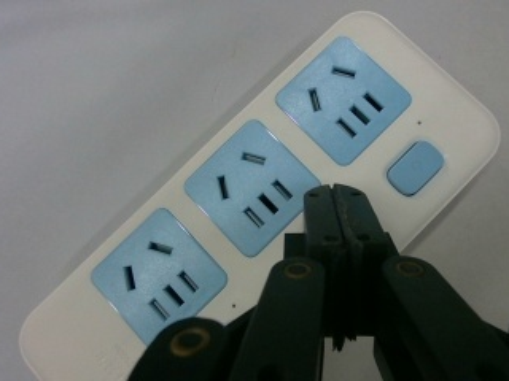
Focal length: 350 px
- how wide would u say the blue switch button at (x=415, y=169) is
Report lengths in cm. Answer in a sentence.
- The width of the blue switch button at (x=415, y=169) is 1.2 cm.
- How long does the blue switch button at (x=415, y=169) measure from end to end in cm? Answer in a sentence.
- The estimate for the length of the blue switch button at (x=415, y=169) is 1.8 cm.
